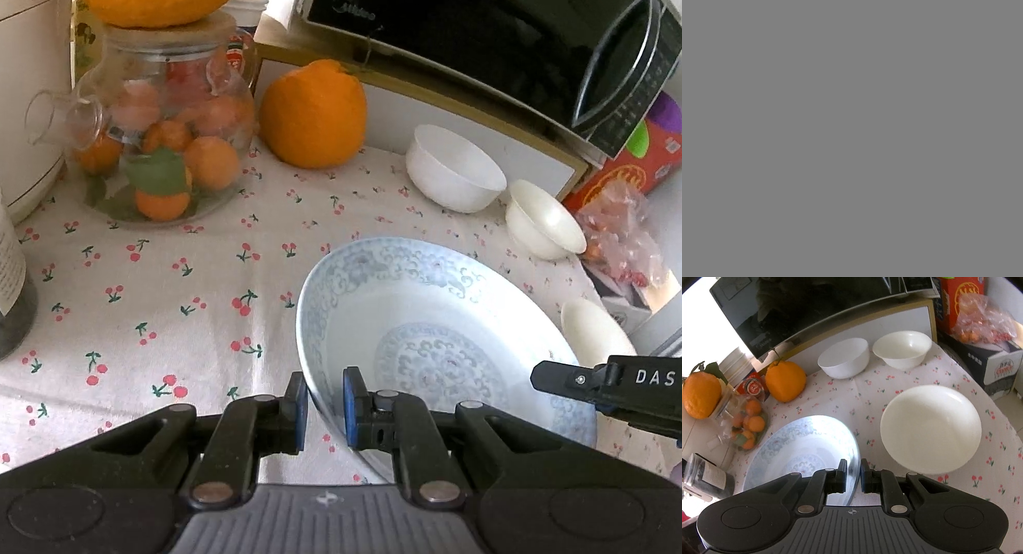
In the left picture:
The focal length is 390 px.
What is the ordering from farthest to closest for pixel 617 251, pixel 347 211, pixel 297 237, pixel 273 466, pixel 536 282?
pixel 617 251
pixel 536 282
pixel 347 211
pixel 297 237
pixel 273 466

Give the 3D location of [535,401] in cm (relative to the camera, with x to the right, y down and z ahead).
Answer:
(11.0, 6.8, 18.8)

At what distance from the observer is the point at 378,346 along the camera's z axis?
191 mm

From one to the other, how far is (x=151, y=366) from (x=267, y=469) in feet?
0.247

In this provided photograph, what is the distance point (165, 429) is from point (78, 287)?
0.152 metres

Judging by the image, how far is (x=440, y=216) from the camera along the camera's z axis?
0.358 metres

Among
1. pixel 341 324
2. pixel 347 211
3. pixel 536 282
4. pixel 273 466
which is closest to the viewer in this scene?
pixel 273 466

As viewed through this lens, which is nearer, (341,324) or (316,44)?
(341,324)

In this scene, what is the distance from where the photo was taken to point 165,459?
0.217 feet

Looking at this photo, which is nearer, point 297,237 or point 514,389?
point 514,389

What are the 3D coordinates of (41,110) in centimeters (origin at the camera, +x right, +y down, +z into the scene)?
(-14.8, -8.6, 13.6)

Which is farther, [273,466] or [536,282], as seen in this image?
[536,282]

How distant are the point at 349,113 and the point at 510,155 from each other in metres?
0.274

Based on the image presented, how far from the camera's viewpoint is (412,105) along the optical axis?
0.391 m

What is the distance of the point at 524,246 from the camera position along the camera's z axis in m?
0.378

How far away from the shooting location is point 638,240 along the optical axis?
0.534 metres

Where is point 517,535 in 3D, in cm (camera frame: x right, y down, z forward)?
(2.7, 3.9, 4.4)

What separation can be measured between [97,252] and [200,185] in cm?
8.0

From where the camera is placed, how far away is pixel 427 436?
0.259 feet

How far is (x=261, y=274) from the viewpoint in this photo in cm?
23.2

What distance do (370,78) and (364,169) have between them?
0.104 meters

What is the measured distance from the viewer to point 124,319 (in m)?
0.180

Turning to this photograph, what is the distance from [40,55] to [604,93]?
1.745 ft
